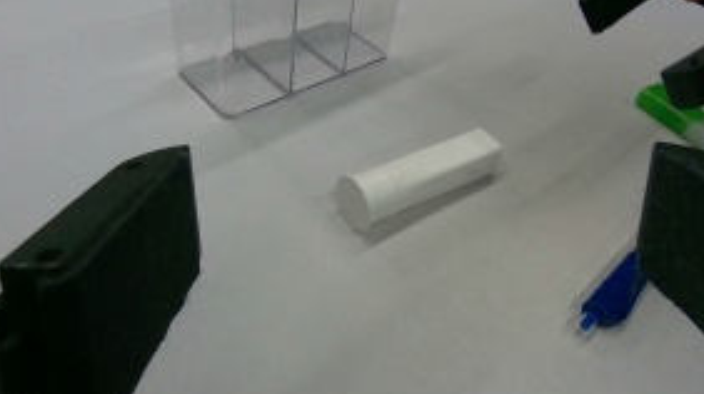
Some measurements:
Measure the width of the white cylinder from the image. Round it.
1 inch

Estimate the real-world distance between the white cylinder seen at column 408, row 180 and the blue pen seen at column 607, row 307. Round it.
4 inches

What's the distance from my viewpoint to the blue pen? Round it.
9 inches

